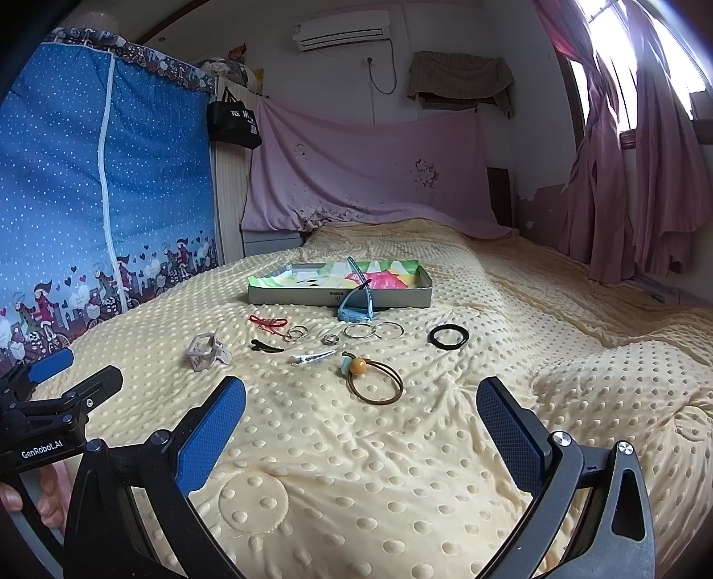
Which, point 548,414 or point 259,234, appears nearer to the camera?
point 548,414

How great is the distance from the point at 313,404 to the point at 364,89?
224.7cm

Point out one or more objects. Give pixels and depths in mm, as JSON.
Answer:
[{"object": "box", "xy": [289, 297], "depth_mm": 486}, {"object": "bed", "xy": [400, 467], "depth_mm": 175}]

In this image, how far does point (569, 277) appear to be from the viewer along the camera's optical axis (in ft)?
2.552

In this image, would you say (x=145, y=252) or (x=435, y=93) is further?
(x=435, y=93)

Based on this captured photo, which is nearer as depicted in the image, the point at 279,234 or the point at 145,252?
the point at 145,252

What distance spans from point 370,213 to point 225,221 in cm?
91.4

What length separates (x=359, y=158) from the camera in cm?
179.3

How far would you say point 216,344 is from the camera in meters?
0.322

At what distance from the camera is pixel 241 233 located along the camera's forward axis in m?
1.702

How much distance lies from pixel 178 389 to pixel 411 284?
0.508m

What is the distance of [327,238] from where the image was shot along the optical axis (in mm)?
1463

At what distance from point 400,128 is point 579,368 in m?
2.006

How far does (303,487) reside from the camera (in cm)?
14.4

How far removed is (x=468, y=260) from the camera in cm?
86.5

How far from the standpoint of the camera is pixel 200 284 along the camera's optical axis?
2.010 feet

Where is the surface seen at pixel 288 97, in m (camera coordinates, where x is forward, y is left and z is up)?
(1.747, 0.577, 1.667)

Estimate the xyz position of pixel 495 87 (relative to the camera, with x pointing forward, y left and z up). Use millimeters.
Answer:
(1348, -997, 1543)
